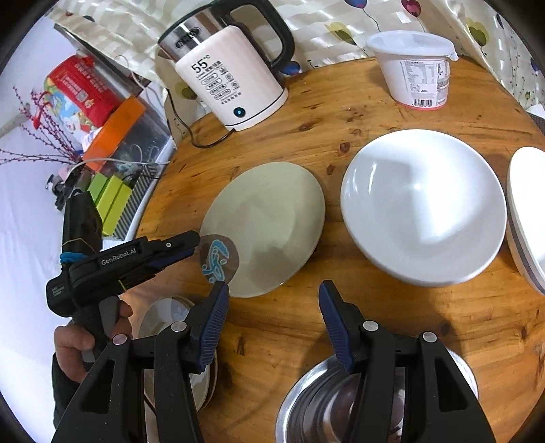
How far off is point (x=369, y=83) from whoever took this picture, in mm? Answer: The distance from the camera to point (x=369, y=83) is 246 mm.
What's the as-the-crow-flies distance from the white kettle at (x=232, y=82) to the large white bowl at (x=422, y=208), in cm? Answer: The large white bowl at (x=422, y=208) lies at a distance from the white kettle at (x=232, y=82) of about 30.7 cm.
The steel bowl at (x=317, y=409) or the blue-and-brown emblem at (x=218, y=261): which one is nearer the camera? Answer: Of the steel bowl at (x=317, y=409) and the blue-and-brown emblem at (x=218, y=261), the shallower in depth is the steel bowl.
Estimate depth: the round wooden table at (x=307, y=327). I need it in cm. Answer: The z-distance from the camera to the round wooden table at (x=307, y=327) is 15.5 cm.
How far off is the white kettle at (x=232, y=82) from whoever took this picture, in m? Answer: The white kettle at (x=232, y=82) has a depth from the camera of 0.261 m.
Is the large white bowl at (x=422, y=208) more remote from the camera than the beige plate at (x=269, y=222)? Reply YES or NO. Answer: NO
